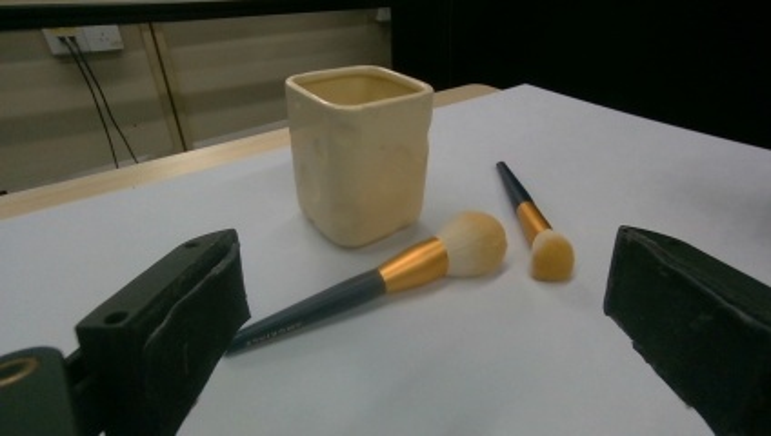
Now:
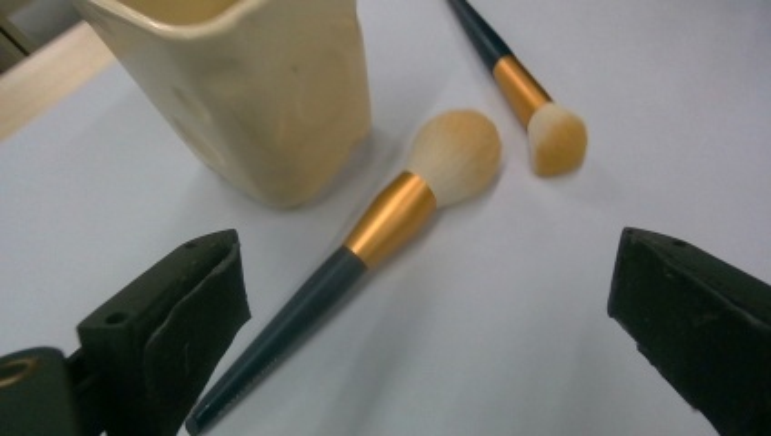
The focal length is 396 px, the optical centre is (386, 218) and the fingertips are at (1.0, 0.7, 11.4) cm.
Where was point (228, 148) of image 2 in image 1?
[326, 184]
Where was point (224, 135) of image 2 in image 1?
[329, 172]
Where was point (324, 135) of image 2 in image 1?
[385, 202]
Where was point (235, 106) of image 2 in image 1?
[343, 153]
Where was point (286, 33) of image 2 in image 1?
[385, 126]
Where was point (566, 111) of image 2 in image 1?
[559, 234]
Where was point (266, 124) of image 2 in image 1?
[355, 172]
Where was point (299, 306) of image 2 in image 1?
[330, 294]
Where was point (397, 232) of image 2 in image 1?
[416, 272]
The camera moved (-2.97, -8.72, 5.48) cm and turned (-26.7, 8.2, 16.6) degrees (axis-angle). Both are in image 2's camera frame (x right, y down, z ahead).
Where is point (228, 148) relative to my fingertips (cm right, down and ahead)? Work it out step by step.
Same point in image 1: (326, 184)
Lens distortion: small
Corrected for the turn = (326, 184) rotated by (26.7, -8.2, -16.6) degrees = (212, 5)
Parallax in y = 5 - 148 = -143 px
Pixels from centre = 5 - 218 = -213 px
Depth = (focal length * move down - pixels from centre * move ahead) / parallax = (396 * (-8.72) - (-213) * 5.48) / (-143) = (-3453.12 - (-1167.24)) / (-143) = -2285.88 / (-143) = 16.0 cm
Right of the camera = (x - centre x) * depth / focal length = (228 - 386) * 16.0 / 396 = -6.4 cm
Down from the camera = (y - centre y) * depth / focal length = (148 - 218) * 16.0 / 396 = -2.8 cm
From the fingertips = (right, down, depth) - fingertips = (-6.4, -2.8, 16.0) - (1.0, 0.7, 11.4) = (-7.4, -3.5, 4.6) cm
Would the fingertips close on that exact spot? no
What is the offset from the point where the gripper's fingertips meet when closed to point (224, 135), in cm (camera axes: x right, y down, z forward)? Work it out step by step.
Same point in image 1: (329, 172)
Lens distortion: small
Corrected for the turn = (329, 172) rotated by (26.7, -8.2, -16.6) degrees = (209, -12)
Parallax in y = -12 - 135 = -147 px
Pixels from centre = -12 - 218 = -230 px
Depth = (focal length * move down - pixels from centre * move ahead) / parallax = (396 * (-8.72) - (-230) * 5.48) / (-147) = (-3453.12 - (-1260.4)) / (-147) = -2192.72 / (-147) = 14.9 cm
Right of the camera = (x - centre x) * depth / focal length = (224 - 386) * 14.9 / 396 = -6.1 cm
Down from the camera = (y - centre y) * depth / focal length = (135 - 218) * 14.9 / 396 = -3.1 cm
From the fingertips = (right, down, depth) - fingertips = (-6.1, -3.1, 14.9) - (1.0, 0.7, 11.4) = (-7.1, -3.8, 3.5) cm
Would the fingertips close on that exact spot? no
